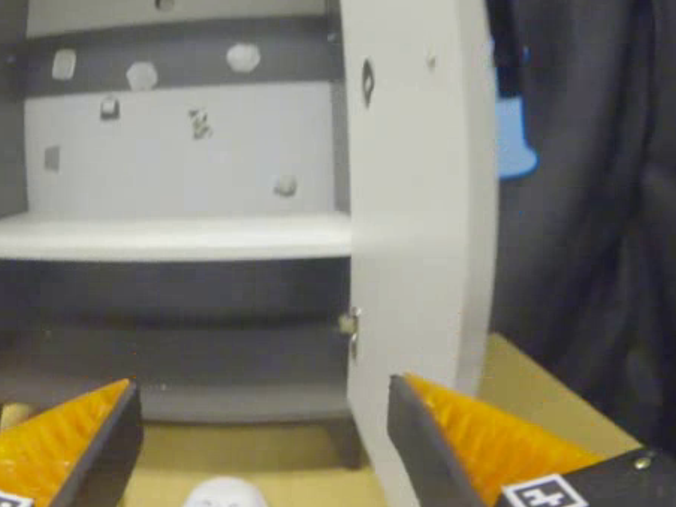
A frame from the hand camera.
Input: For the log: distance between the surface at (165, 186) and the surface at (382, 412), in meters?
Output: 0.521 m
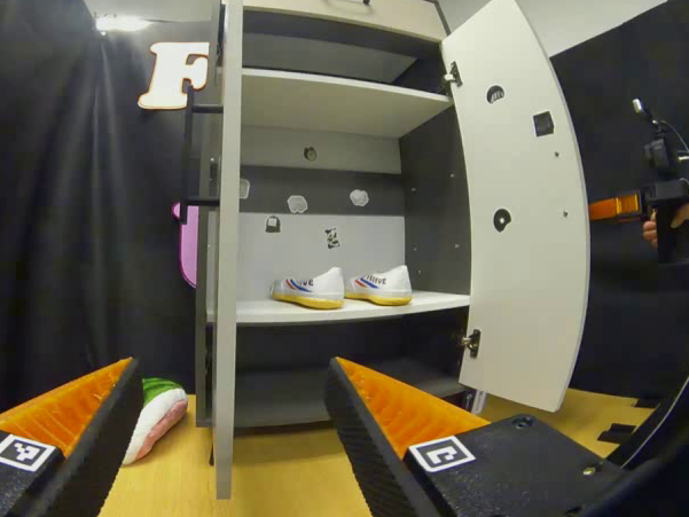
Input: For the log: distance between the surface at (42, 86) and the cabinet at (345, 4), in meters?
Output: 0.743 m
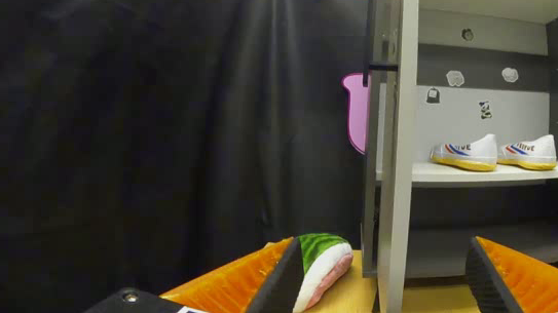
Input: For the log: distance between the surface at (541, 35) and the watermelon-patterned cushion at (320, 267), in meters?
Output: 0.850 m
